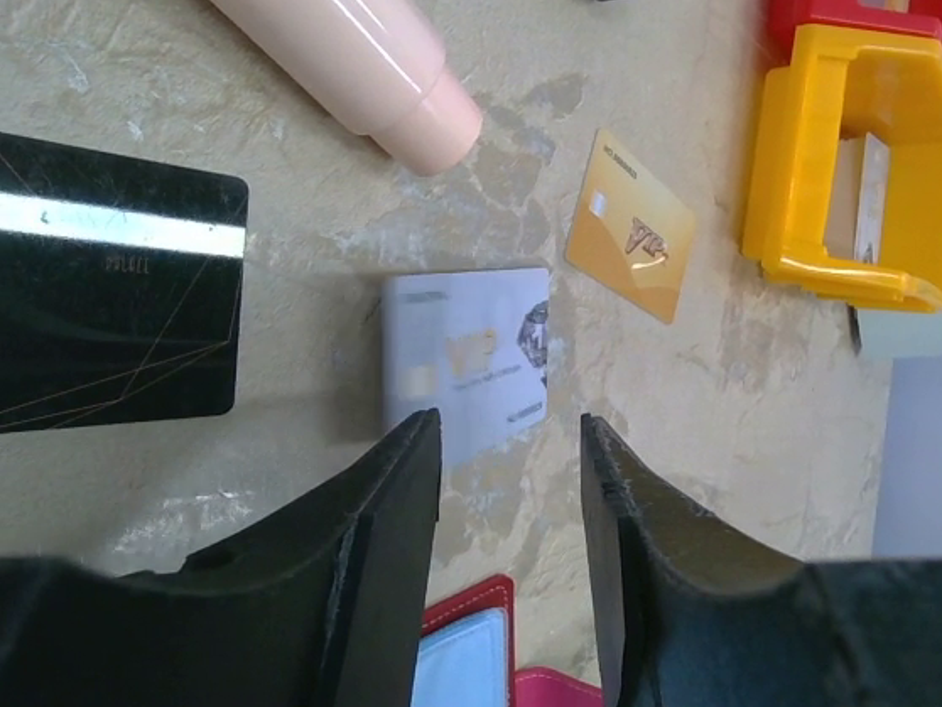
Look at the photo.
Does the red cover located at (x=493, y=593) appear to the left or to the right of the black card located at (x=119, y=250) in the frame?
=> right
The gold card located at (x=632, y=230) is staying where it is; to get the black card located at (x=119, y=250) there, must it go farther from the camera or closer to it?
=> farther
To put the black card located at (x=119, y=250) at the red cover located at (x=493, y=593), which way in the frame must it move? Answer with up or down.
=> down
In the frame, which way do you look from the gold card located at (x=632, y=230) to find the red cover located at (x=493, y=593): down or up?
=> down
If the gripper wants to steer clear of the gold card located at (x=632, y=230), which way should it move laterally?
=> left
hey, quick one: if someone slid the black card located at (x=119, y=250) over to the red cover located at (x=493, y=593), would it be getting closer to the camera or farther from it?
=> farther
